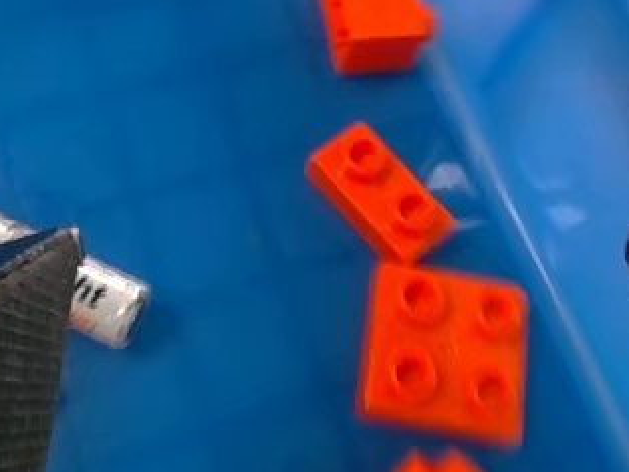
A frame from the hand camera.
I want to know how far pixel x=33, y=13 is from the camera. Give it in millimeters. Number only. 185
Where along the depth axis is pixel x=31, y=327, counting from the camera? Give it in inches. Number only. 3.2
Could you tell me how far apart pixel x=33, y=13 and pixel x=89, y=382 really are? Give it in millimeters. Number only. 91
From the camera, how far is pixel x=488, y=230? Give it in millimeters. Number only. 185
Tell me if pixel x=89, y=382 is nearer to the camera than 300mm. yes
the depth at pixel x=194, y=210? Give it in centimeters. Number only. 17.5
